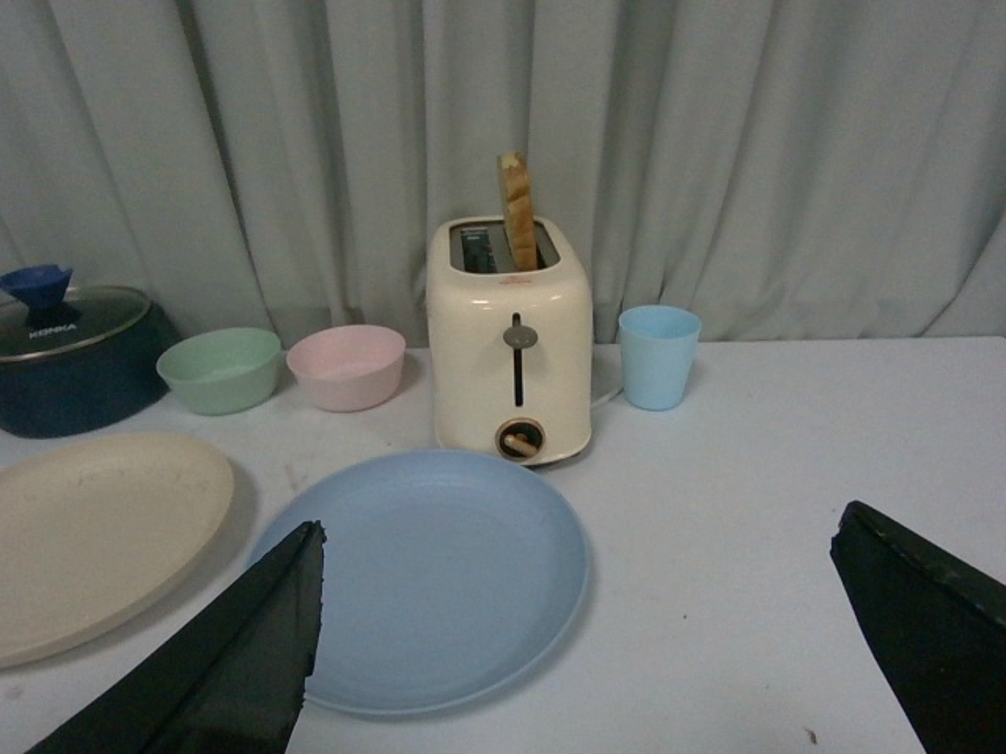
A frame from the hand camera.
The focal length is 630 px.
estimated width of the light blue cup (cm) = 6
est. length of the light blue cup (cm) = 10
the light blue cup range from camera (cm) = 57
